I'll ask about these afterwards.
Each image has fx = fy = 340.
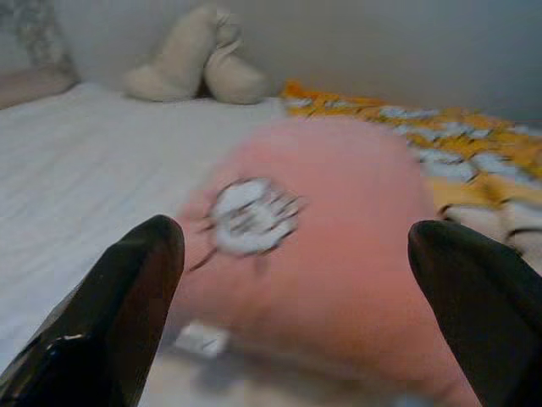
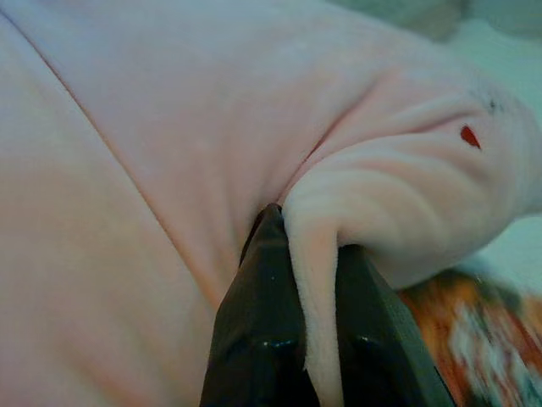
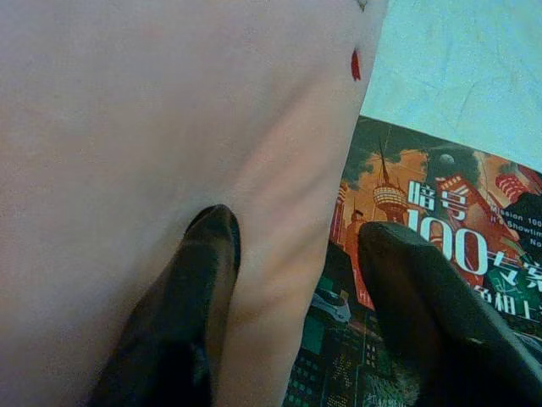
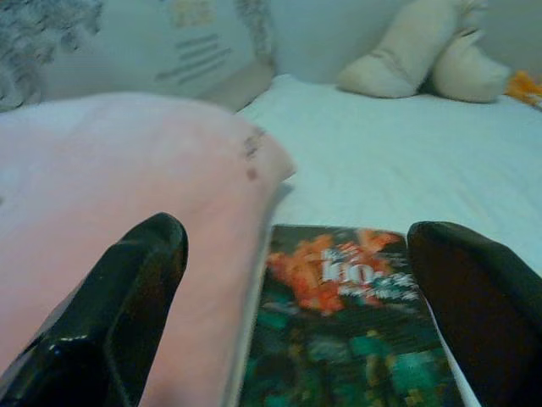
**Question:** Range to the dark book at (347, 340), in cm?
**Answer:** 26.7 centimetres

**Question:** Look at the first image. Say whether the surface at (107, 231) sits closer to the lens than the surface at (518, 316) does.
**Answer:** no

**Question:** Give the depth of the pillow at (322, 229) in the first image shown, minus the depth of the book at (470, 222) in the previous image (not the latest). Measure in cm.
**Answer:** 5.8 centimetres

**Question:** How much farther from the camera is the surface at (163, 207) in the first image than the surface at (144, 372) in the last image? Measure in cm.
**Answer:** 42.0 centimetres

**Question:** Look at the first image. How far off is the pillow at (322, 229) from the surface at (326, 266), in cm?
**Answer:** 3.1 centimetres

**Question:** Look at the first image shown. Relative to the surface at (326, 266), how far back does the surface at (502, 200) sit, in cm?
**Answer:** 18.2 centimetres

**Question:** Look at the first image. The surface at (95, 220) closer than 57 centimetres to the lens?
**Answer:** yes

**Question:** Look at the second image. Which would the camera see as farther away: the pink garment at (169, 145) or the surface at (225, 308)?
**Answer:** the pink garment at (169, 145)

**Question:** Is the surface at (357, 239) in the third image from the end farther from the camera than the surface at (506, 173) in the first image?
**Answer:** no

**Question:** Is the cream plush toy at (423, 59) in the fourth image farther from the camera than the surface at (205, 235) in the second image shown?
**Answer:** yes

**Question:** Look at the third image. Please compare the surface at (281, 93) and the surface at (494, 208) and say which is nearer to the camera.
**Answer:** the surface at (281, 93)

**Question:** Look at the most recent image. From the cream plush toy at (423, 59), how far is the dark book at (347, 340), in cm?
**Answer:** 100.2 centimetres

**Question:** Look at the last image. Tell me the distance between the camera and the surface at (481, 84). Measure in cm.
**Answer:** 99.1 centimetres

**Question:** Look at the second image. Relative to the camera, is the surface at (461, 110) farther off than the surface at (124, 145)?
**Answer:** yes

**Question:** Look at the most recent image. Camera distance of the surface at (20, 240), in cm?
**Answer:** 18.3 centimetres

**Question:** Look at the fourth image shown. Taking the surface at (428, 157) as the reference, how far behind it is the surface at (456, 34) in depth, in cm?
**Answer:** 35.7 centimetres

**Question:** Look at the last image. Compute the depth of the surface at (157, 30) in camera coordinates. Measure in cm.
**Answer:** 56.0 centimetres

